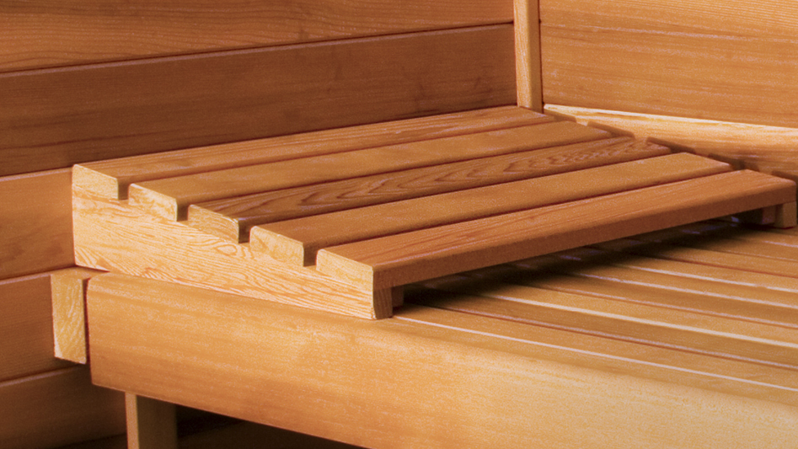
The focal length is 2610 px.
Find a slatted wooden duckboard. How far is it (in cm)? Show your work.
Position in the image: (394, 206)
Edge pixels: (79, 227), (786, 180)
Size in the image = sqrt((786 - 79)^2 + (227 - 180)^2) = 709 px
Physical size ≈ 50.9 cm
Distance = focal length * physical size / size in the image = 2610 * 50.9 / 709 = 187.4 cm
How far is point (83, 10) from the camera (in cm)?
188.3
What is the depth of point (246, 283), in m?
1.79
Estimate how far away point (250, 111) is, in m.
2.01
